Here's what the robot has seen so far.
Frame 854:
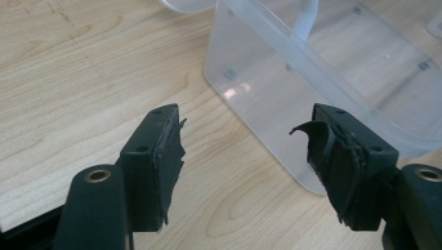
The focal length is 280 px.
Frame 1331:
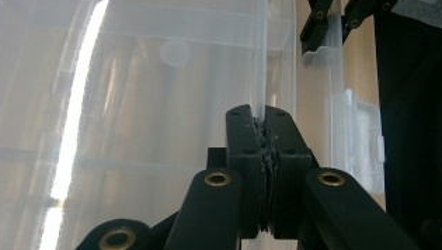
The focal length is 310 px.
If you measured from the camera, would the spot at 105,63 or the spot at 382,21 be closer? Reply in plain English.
The spot at 105,63 is closer to the camera.
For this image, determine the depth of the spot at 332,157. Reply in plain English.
19.2 centimetres or so.
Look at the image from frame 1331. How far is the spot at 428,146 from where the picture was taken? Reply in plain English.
Approximately 31.3 centimetres.
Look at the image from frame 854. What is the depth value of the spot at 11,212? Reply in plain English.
About 18.1 centimetres.
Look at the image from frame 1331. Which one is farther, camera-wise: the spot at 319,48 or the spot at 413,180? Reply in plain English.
the spot at 413,180
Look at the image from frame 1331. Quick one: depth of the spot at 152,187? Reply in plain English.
20.9 centimetres.
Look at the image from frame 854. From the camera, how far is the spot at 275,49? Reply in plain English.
About 18.0 centimetres.
